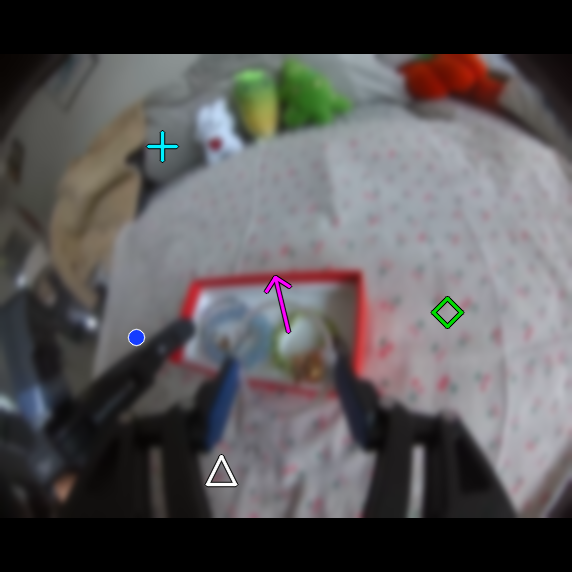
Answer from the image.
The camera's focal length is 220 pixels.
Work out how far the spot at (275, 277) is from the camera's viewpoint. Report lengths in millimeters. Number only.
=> 189
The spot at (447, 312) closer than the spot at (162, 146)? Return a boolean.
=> true
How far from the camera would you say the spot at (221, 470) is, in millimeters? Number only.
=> 178
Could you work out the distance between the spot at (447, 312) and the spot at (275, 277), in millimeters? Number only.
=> 159
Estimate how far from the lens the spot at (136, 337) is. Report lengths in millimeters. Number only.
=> 322
